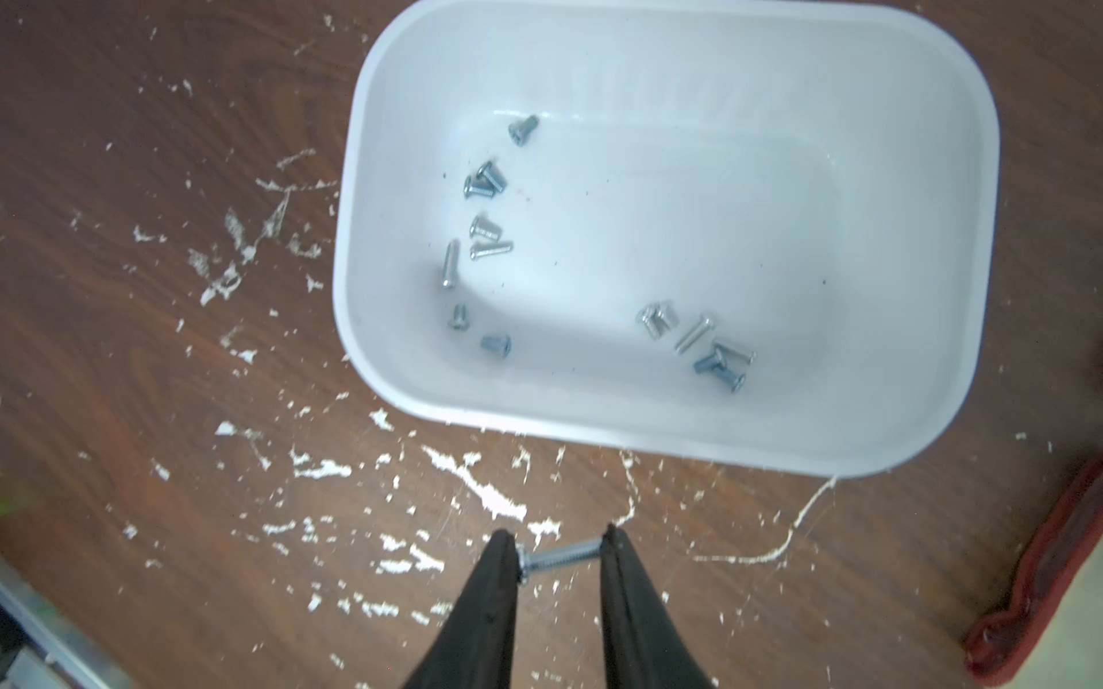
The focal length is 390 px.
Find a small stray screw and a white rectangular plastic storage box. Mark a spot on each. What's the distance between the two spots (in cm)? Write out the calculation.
Small stray screw: at (484, 250), depth ≈ 21.4 cm
White rectangular plastic storage box: at (756, 163), depth ≈ 20.3 cm
Difference in the image plane ≈ 15.0 cm
Depth difference = 21.4 − 20.3 = 1.1 cm
Total distance = √(difference in the image plane² + depth difference²) = √(15.0² + 1.1²) = 15.0 cm
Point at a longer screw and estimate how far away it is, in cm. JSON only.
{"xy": [706, 324], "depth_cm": 20.6}
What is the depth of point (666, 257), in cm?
20.8
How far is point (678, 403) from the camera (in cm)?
20.7
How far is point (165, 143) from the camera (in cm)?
23.4
